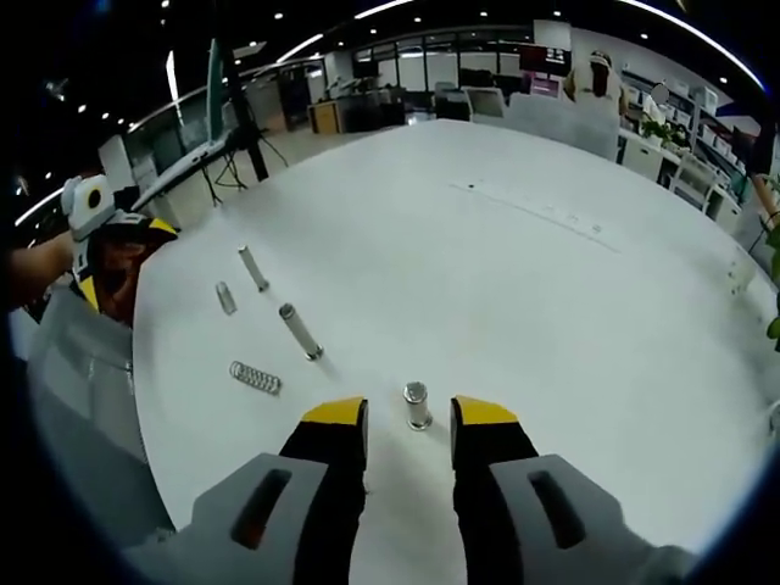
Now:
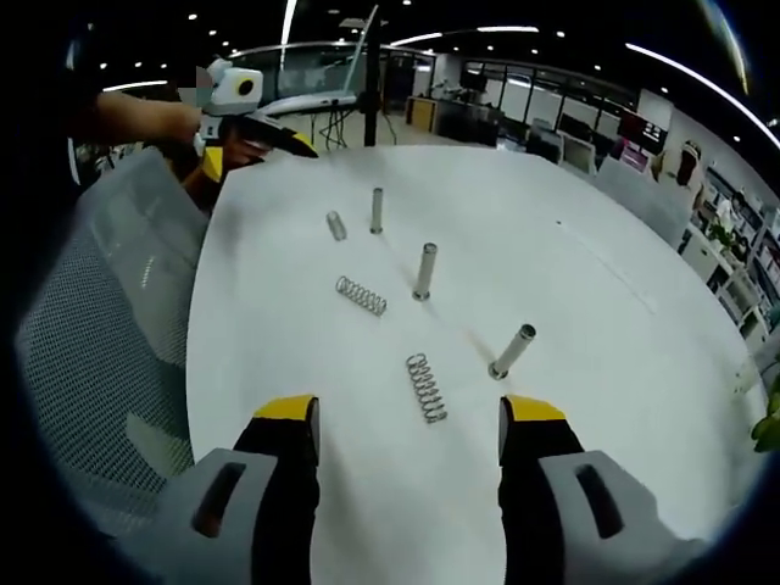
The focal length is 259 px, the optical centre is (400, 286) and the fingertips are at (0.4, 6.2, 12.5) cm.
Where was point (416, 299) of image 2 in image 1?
[311, 360]
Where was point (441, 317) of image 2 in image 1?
[341, 372]
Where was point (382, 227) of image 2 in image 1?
[267, 281]
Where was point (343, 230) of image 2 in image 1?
[232, 302]
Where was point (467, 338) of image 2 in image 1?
[376, 387]
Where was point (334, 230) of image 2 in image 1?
[224, 305]
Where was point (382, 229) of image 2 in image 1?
[268, 284]
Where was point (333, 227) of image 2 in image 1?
[223, 301]
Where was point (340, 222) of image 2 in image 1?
[229, 293]
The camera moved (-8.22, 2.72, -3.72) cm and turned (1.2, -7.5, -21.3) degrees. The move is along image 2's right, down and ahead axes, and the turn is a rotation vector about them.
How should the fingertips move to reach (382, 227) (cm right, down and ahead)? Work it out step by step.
Same point in image 1: (267, 281)
Lens distortion: too large to triangulate
Depth ≈ 32.6 cm
Right of the camera ≈ -2.4 cm
Down from the camera ≈ -7.7 cm
Offset = (right, down, depth) - fingertips = (-2.4, -7.7, 32.6) - (0.4, 6.2, 12.5) = (-2.8, -13.9, 20.1) cm
Between the fingers? no
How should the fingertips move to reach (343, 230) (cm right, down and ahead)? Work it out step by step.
Same point in image 1: (232, 302)
Lens distortion: too large to triangulate
Depth ≈ 30.9 cm
Right of the camera ≈ -7.1 cm
Down from the camera ≈ -6.9 cm
Offset = (right, down, depth) - fingertips = (-7.1, -6.9, 30.9) - (0.4, 6.2, 12.5) = (-7.5, -13.1, 18.4) cm
Between the fingers? no
